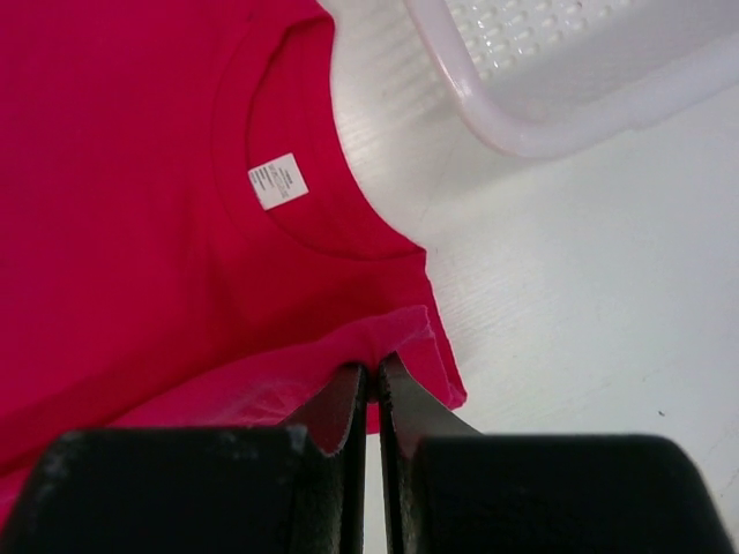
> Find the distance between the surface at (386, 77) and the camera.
260 millimetres
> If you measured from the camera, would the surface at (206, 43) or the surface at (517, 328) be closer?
The surface at (206, 43)
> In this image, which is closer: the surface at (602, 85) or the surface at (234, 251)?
The surface at (602, 85)
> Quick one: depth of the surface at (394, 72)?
260 millimetres
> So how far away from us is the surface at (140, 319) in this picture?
268 millimetres
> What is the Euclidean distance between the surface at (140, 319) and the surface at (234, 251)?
70 millimetres
